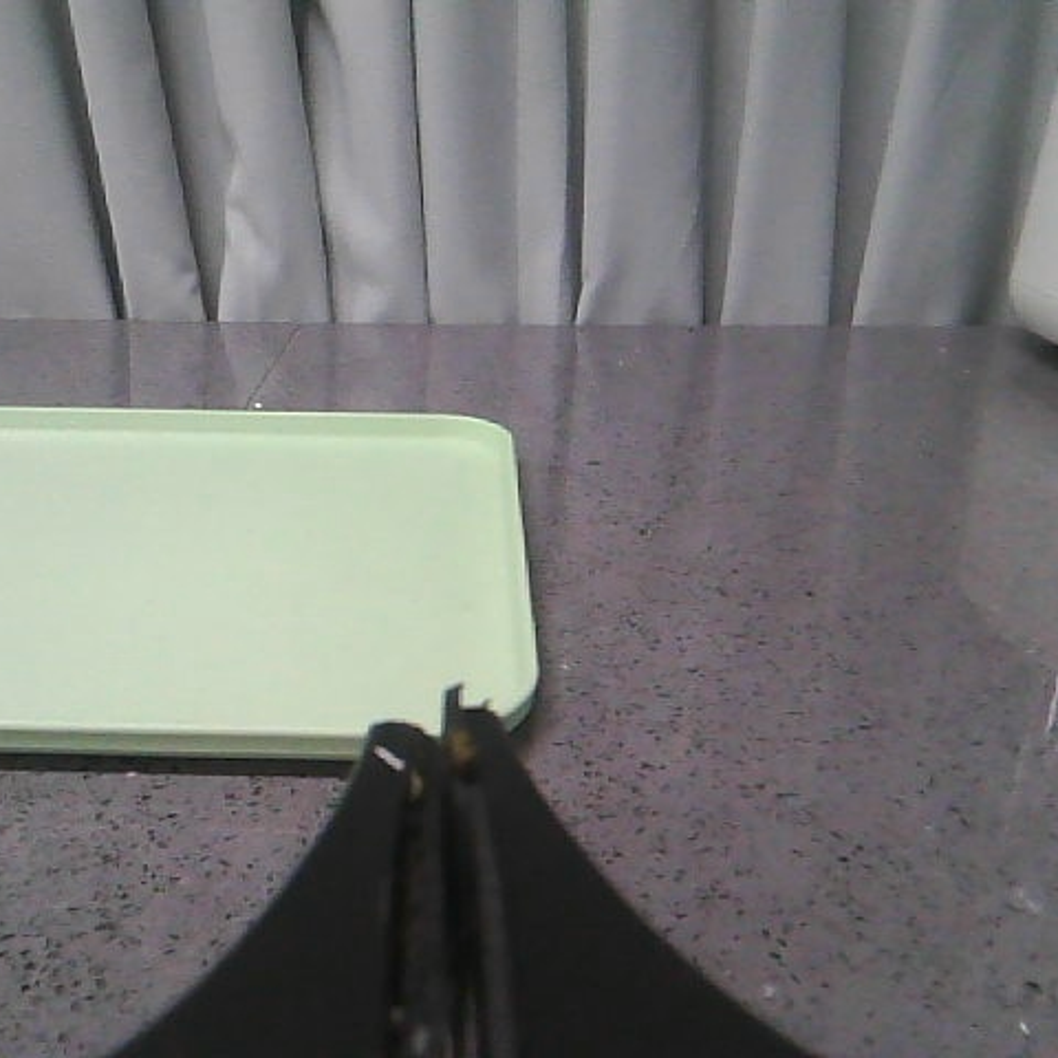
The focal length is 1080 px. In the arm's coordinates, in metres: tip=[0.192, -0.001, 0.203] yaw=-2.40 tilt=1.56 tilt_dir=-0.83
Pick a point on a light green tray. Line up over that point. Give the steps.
Light green tray: pixel (113, 574)
Spot straight below the gripper: below the picture
Gap right in the picture ≈ -0.115 m
Gap up in the picture ≈ 0.245 m
Picture right, in the arm's axes = (cos(yaw), sin(yaw)) = (cos(-2.40), sin(-2.40)) = (-0.737, -0.675)
Picture up, in the arm's axes = (-sin(yaw), cos(yaw)) = (0.675, -0.737)
Move = gap right × picture right + gap up × picture up = -0.115 × (-0.737, -0.675) + 0.245 × (0.675, -0.737) = (0.250, -0.103) m
New position = tip + move = (0.192, -0.001) + (0.250, -0.103) = (0.442, -0.104) m
Distance to move = √(0.250² + (-0.103)²) = 0.270 m
Lined up to begin with (within 0.02 m)? 0.270 ≥ 0.02, so no
